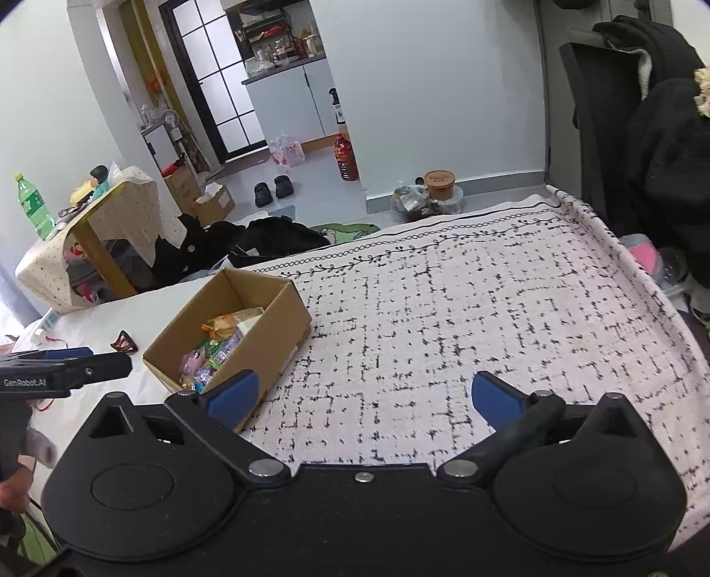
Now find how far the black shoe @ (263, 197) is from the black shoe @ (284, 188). 0.141 m
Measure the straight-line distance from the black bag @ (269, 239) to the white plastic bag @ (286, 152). 1.382 m
